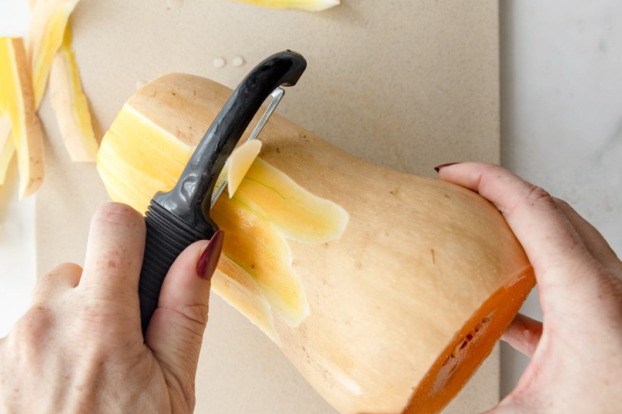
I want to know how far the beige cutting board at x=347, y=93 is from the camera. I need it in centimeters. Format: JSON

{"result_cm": 48.5}

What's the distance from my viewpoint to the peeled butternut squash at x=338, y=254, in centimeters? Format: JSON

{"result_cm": 38.2}

